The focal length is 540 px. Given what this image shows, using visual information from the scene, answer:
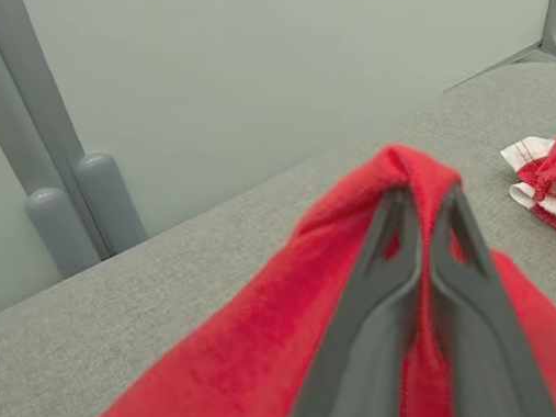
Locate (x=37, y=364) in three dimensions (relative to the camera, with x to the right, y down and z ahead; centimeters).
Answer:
(-11.4, 7.5, 29.8)

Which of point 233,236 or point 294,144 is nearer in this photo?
point 233,236

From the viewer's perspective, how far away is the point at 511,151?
1.085ft

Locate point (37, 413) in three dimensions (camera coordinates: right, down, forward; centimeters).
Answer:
(-10.4, 9.1, 27.4)

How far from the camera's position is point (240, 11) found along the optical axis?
62.1cm

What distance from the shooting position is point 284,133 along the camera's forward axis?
0.764m

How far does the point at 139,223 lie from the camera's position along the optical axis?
0.697 m

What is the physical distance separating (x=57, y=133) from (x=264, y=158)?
26.7 cm

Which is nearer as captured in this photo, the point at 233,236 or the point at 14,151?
the point at 233,236

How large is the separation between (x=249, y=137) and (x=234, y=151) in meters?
0.027

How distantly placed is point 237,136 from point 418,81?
1.132ft

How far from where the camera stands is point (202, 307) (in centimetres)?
30.4

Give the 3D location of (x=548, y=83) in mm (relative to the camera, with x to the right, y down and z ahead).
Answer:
(248, -116, 450)

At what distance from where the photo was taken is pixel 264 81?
0.695m

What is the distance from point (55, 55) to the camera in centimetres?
54.5

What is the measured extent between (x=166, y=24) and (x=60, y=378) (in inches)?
15.88

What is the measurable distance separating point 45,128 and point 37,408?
364mm

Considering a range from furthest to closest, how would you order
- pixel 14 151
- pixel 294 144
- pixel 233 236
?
pixel 294 144
pixel 14 151
pixel 233 236

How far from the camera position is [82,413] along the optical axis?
0.880 ft

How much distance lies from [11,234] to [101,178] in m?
0.098

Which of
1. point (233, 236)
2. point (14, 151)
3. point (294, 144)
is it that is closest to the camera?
point (233, 236)

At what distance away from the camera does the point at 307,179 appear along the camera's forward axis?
0.390 metres
